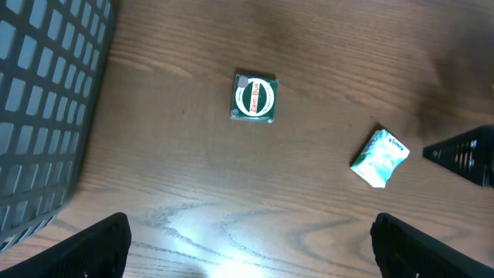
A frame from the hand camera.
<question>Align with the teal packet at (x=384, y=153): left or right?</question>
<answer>right</answer>
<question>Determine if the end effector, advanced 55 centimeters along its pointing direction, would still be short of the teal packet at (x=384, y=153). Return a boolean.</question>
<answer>false</answer>
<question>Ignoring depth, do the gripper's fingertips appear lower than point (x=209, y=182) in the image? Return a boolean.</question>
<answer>true</answer>
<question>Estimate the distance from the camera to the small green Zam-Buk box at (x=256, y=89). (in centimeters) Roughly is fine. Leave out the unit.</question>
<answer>36</answer>
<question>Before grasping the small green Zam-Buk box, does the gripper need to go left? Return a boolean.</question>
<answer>false</answer>
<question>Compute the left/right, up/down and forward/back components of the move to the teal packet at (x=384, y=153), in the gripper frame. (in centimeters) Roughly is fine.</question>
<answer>right: 20; down: 11; forward: 26</answer>
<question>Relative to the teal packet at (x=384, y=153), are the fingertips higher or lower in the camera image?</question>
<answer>lower</answer>
